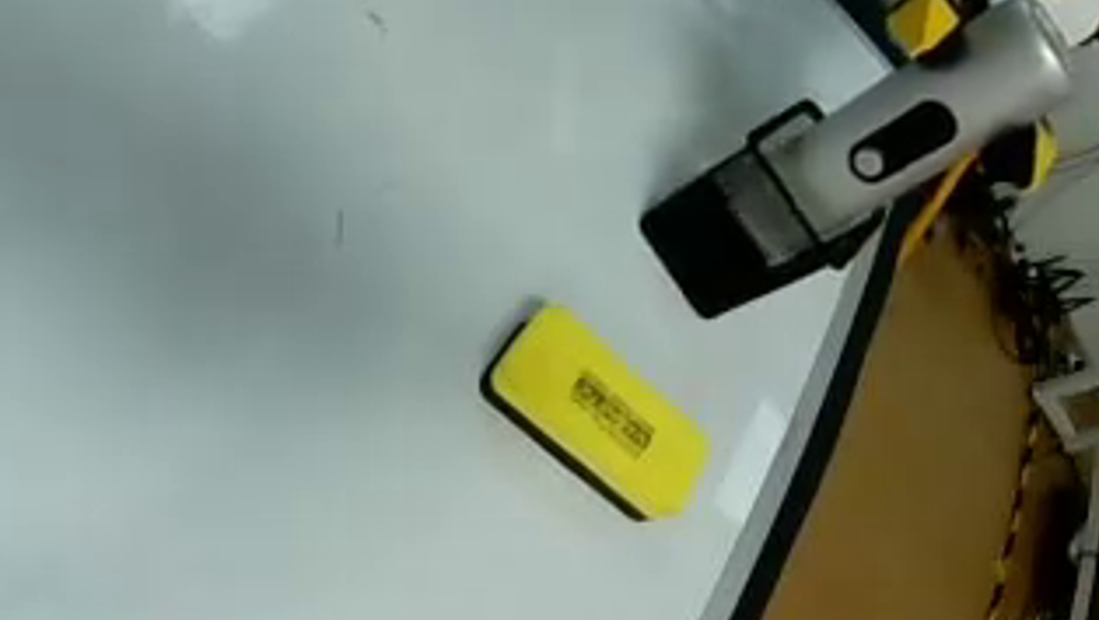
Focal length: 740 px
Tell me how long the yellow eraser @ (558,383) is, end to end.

0.113 metres

